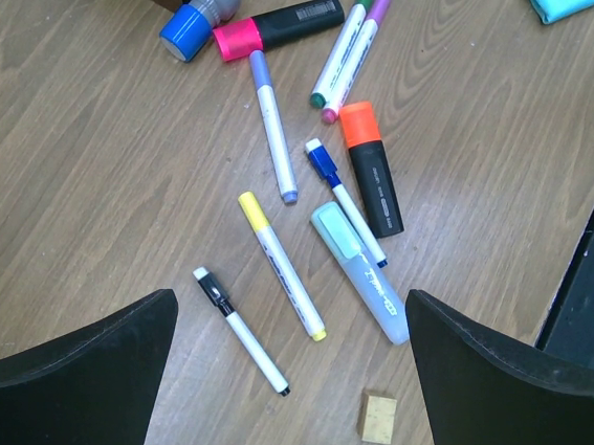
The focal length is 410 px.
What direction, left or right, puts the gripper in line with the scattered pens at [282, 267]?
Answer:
To reach the scattered pens at [282, 267], the hand has to go left.
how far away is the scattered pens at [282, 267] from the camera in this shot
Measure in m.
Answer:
Measured from the camera, the scattered pens at [282, 267] is 0.304 metres away.
